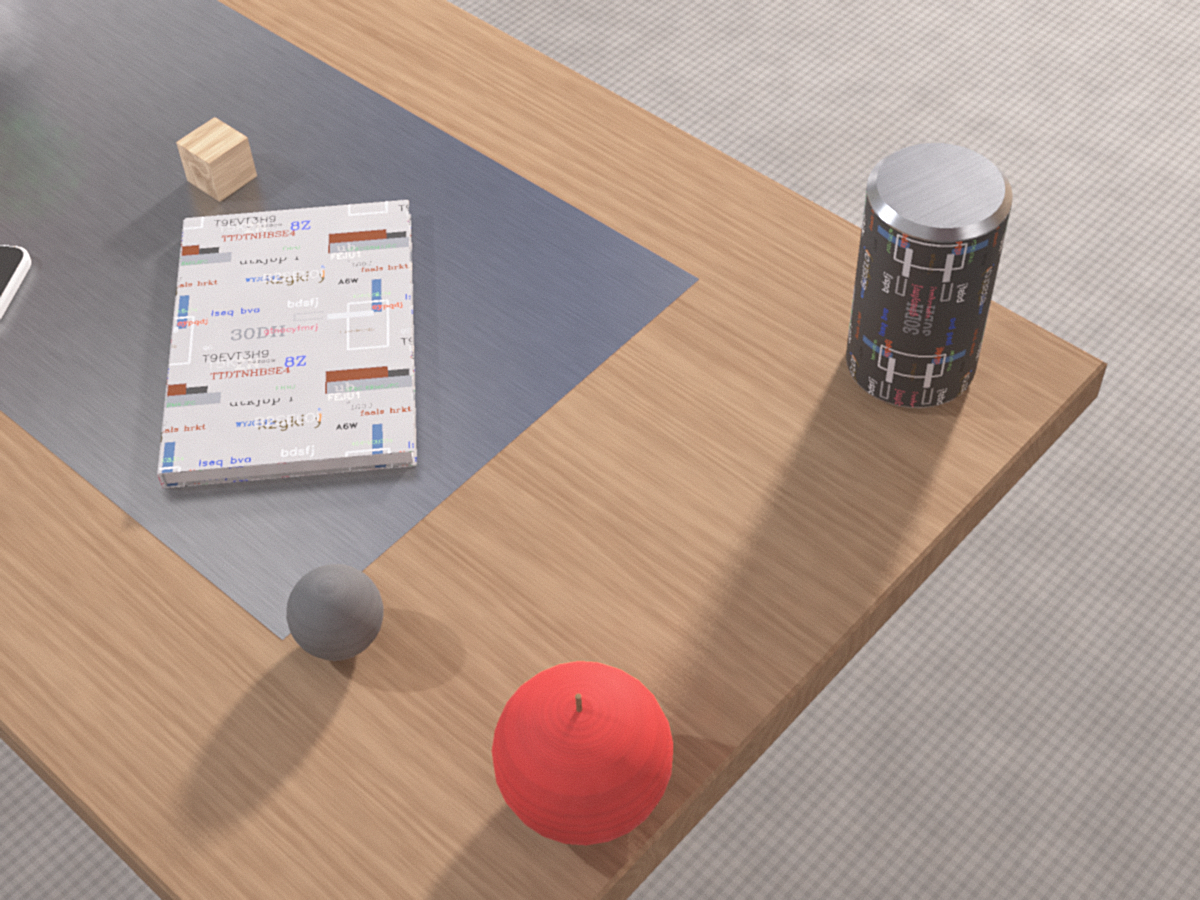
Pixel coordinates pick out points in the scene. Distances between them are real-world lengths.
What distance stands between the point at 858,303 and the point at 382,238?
0.878 feet

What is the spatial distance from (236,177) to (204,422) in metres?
0.19

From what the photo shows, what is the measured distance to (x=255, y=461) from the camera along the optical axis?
2.643ft

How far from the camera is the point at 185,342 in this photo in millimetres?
858

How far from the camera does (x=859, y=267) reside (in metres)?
0.79

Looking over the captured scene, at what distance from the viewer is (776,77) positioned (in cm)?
219.9

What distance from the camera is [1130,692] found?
1590 millimetres

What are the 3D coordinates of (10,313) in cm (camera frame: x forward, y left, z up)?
(89.2, 31.8, 7.4)

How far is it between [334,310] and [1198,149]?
1.54 meters

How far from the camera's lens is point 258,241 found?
905mm

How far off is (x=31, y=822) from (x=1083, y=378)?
111.0 cm

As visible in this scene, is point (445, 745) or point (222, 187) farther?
point (222, 187)

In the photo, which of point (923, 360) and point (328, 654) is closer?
point (328, 654)

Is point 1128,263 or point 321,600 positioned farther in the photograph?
point 1128,263

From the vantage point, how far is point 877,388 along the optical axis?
2.703ft

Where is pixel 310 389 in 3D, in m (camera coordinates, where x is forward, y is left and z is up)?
(0.835, 0.146, 0.031)

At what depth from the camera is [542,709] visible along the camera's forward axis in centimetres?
65.1
